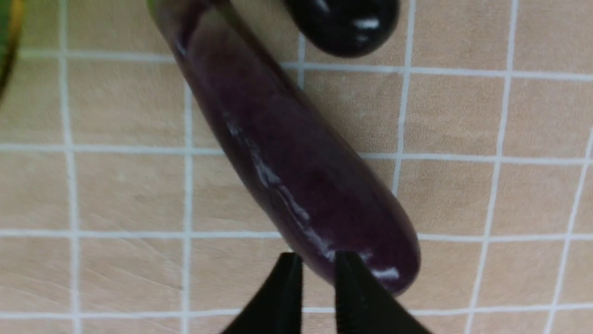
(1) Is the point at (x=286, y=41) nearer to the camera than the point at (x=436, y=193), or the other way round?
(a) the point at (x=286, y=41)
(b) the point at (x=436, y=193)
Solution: (a)
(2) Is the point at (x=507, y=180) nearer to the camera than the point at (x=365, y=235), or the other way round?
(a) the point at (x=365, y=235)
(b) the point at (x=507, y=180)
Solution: (a)
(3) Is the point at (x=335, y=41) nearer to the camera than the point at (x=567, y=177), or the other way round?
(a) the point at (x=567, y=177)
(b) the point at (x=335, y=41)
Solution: (b)
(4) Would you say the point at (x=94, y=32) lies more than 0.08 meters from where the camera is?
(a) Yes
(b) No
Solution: (a)
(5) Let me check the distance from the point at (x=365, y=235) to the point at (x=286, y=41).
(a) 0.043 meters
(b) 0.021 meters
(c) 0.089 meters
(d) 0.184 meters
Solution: (c)
